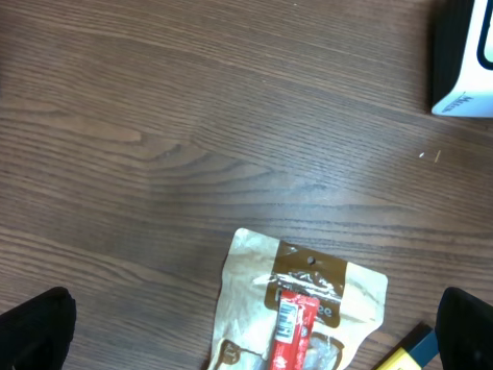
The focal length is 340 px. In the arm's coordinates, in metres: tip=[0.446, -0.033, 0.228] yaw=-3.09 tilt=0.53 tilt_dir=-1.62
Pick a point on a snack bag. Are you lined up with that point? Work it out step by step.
Snack bag: at (271, 266)
Spot straight below the gripper: (236, 240)
Gap right in the image: about 0.033 m
Gap up in the image: about -0.024 m
Image right, in the arm's axes = (cos(yaw), sin(yaw)) = (cos(-3.09), sin(-3.09)) = (-0.999, -0.052)
Image up, in the arm's axes = (-sin(yaw), cos(yaw)) = (0.052, -0.999)
Move = gap right * image right + gap up * image up = 0.033 * (-0.999, -0.052) + (-0.024) * (0.052, -0.999) = (-0.034, 0.022) m
New position = tip + move = (0.446, -0.033) + (-0.034, 0.022) = (0.412, -0.011) m
Distance to move = sqrt((-0.034)^2 + 0.022^2) = 0.040 m
Lined up (within 0.02 m)? 0.040 >= 0.02, so no
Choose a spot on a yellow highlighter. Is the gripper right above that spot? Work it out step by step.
Yellow highlighter: at (414, 358)
Spot straight below the gripper: (236, 240)
Gap right in the image: about 0.167 m
Gap up in the image: about -0.108 m
Image right, in the arm's axes = (cos(yaw), sin(yaw)) = (cos(-3.09), sin(-3.09)) = (-0.999, -0.052)
Image up, in the arm's axes = (-sin(yaw), cos(yaw)) = (0.052, -0.999)
Move = gap right * image right + gap up * image up = 0.167 * (-0.999, -0.052) + (-0.108) * (0.052, -0.999) = (-0.172, 0.099) m
New position = tip + move = (0.446, -0.033) + (-0.172, 0.099) = (0.274, 0.066) m
Distance to move = sqrt((-0.172)^2 + 0.099^2) = 0.198 m
Lined up (within 0.02 m)? 0.198 >= 0.02, so no
